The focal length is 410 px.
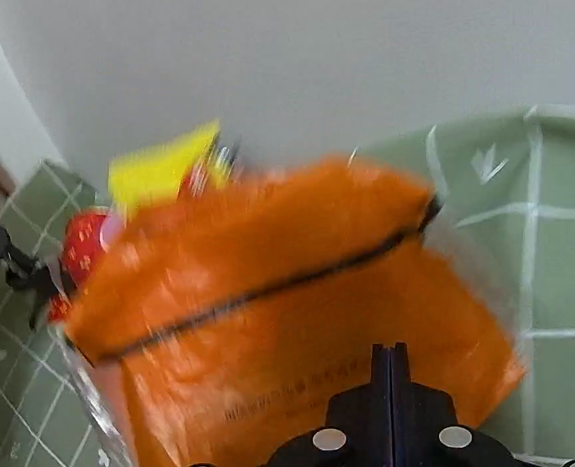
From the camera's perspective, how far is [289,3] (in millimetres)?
178

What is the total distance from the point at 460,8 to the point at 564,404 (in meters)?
0.163

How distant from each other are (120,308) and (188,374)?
3.5 cm

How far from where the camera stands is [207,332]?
130 mm

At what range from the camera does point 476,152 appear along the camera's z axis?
0.525 ft

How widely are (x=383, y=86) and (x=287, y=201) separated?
0.089 m

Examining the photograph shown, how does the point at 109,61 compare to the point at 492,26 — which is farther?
the point at 109,61

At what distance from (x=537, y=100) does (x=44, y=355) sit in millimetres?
392

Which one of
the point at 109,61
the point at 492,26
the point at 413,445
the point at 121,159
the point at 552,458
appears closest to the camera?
the point at 413,445

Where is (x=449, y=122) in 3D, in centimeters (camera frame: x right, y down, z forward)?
(7.6, -5.5, 18.3)

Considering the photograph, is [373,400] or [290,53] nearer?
[373,400]

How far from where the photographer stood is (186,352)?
0.422ft

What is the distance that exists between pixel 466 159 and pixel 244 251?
10.0 cm

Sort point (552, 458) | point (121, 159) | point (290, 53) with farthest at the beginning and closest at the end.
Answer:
1. point (121, 159)
2. point (290, 53)
3. point (552, 458)

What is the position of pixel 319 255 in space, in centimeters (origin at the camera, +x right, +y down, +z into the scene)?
(1.0, 0.7, 13.3)

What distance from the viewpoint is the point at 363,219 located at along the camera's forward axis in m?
0.135

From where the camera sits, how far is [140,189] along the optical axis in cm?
21.7

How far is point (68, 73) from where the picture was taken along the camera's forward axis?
0.290 meters

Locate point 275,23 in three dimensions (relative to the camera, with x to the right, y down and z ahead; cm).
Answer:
(-1.0, -10.5, 18.9)

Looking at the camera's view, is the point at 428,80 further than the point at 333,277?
Yes

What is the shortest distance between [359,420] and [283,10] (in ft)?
0.591

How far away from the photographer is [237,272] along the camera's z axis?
0.136m

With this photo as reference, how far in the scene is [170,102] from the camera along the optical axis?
0.263m
